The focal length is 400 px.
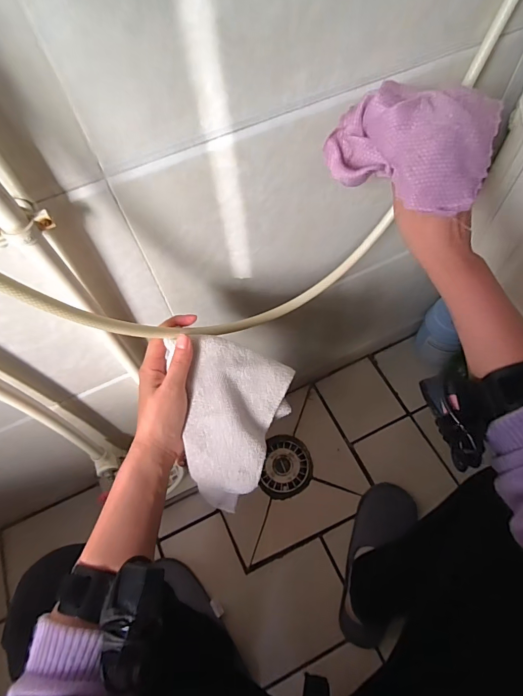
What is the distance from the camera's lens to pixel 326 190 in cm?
45.9

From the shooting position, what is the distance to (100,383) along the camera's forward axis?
58.8cm

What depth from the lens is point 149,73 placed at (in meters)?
0.286

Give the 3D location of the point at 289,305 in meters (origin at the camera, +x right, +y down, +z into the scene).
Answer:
(0.035, -0.054, 0.506)

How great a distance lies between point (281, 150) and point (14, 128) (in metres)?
0.225

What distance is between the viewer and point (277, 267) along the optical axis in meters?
0.541

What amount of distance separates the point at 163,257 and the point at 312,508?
0.658 metres

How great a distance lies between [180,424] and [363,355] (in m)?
0.685

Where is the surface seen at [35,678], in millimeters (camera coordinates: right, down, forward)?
(-175, 256, 307)

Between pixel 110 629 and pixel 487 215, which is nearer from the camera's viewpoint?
pixel 110 629

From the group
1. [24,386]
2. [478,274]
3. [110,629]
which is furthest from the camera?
[24,386]

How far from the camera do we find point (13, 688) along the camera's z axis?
308 millimetres

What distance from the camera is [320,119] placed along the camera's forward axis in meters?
0.378

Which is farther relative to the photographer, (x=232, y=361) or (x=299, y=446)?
(x=299, y=446)

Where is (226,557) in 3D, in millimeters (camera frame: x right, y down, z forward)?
(-73, 438, 827)

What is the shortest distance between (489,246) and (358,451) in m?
0.524

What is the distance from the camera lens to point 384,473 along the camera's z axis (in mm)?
879

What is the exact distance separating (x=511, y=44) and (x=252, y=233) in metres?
0.335

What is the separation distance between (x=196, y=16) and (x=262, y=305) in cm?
35.8

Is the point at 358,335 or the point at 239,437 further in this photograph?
the point at 358,335

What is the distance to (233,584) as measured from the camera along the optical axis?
79.7 centimetres

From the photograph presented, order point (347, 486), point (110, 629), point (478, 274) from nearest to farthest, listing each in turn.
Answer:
point (110, 629) → point (478, 274) → point (347, 486)

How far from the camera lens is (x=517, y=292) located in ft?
1.860
